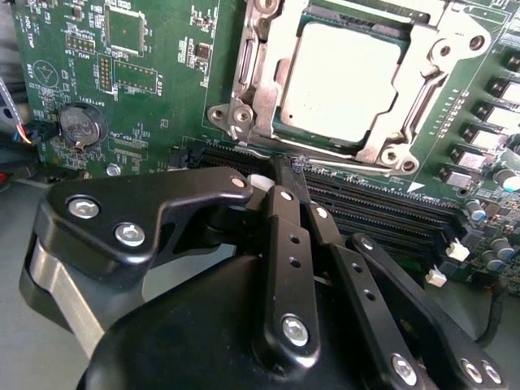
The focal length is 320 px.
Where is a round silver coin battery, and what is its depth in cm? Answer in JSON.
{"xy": [82, 126], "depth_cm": 15.8}
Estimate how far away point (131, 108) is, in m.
0.156
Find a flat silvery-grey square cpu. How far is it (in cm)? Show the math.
Position in the image: (341, 77)
Endpoints: (327, 136), (357, 32)
Size in pixels = sqrt((357 - 327)^2 + (136 - 32)^2) = 108 px
Real size: about 4.2 cm
Distance = focal length * real size / size in pixels = 320 * 4.2 / 108 = 12.4 cm
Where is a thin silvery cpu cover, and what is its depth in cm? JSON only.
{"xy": [257, 77], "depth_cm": 13.4}
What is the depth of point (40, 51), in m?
0.147
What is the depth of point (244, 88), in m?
0.138
